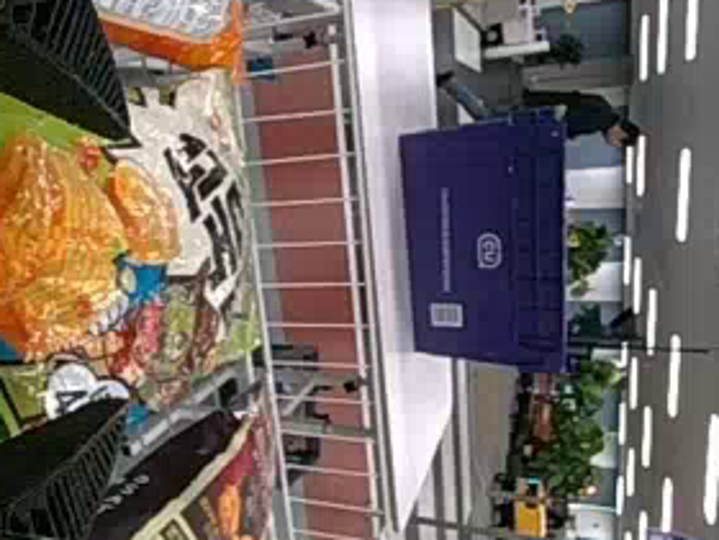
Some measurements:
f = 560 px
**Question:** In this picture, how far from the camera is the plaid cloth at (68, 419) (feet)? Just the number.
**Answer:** plaid cloth not visible

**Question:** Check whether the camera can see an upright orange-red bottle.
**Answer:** no

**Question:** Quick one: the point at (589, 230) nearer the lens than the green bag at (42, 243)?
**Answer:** no

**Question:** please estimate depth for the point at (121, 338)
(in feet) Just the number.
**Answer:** 0.7

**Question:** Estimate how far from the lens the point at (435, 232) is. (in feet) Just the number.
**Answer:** 3.9

